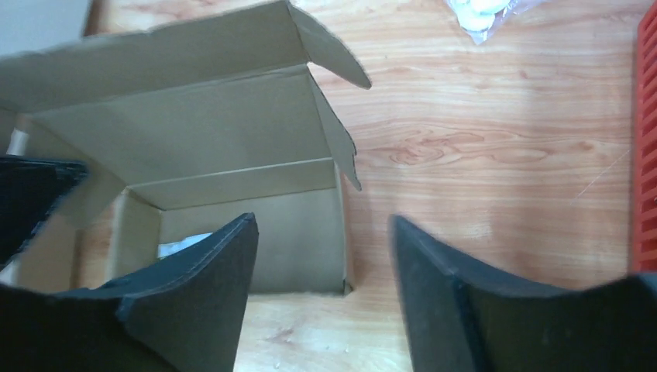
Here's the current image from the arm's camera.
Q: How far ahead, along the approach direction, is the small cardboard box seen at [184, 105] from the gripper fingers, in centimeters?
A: About 7.8 centimeters along the axis.
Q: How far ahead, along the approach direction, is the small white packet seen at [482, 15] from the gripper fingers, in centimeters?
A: About 25.7 centimeters along the axis.
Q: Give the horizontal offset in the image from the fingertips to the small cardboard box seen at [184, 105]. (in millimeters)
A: 77 millimeters to the left to line up with the small cardboard box seen at [184, 105].
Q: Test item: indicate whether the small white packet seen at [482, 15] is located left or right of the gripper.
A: Looks like right.
